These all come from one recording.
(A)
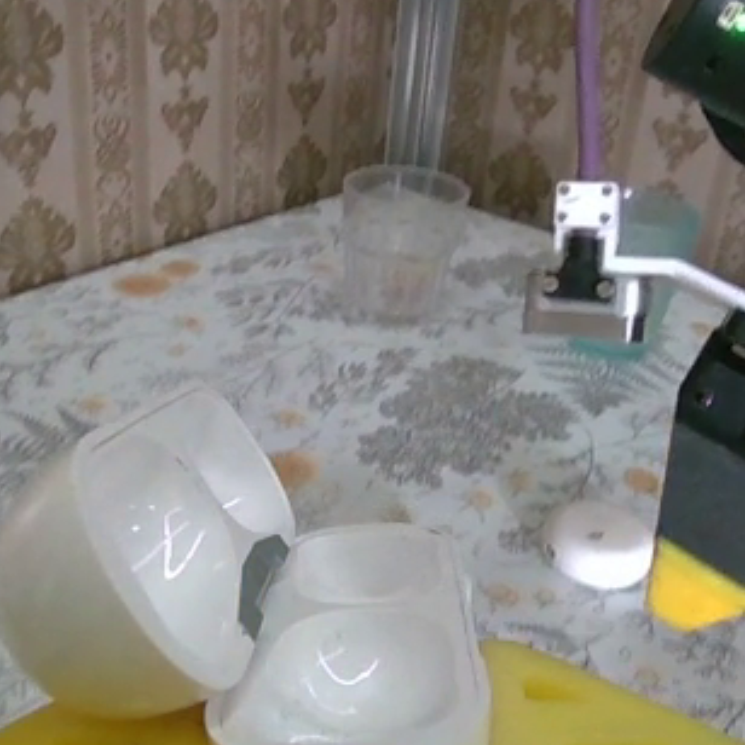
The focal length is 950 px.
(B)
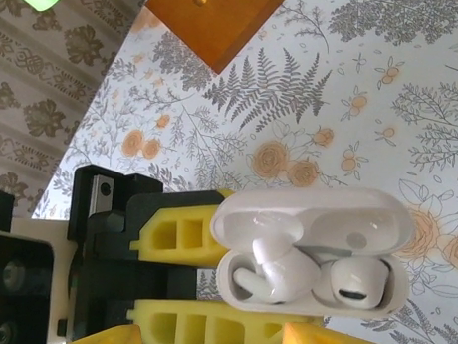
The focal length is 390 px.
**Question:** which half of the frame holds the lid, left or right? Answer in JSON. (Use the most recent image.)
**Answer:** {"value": "right"}

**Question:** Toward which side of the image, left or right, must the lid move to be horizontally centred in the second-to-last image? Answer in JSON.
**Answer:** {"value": "right"}

